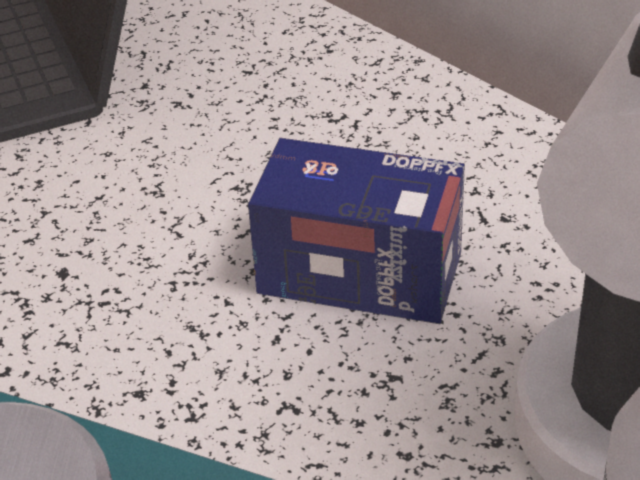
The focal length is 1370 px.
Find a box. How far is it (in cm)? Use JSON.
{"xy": [357, 229], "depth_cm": 79.0}
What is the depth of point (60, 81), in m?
1.005
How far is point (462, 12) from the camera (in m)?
1.062
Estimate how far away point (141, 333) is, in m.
0.828
